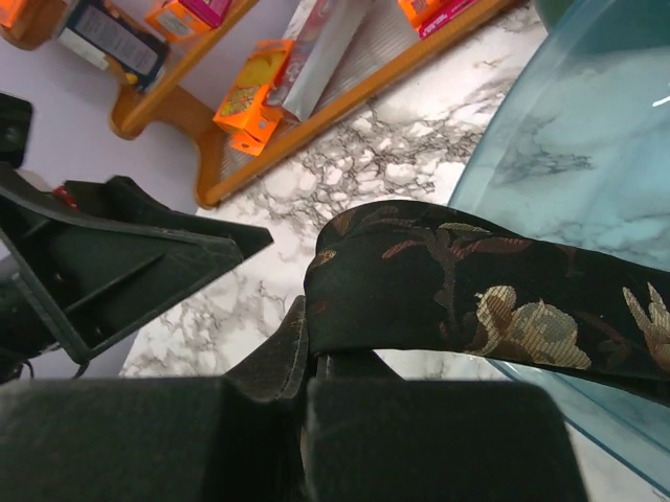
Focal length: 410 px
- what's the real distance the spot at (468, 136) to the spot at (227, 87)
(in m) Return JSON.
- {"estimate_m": 0.485}
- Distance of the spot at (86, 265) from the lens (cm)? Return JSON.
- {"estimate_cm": 18.9}
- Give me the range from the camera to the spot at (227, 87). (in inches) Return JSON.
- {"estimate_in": 27.3}
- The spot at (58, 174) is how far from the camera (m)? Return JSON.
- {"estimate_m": 0.562}
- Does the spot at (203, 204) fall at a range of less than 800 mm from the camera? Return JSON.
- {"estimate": true}
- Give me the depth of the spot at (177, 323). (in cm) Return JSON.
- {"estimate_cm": 56.2}
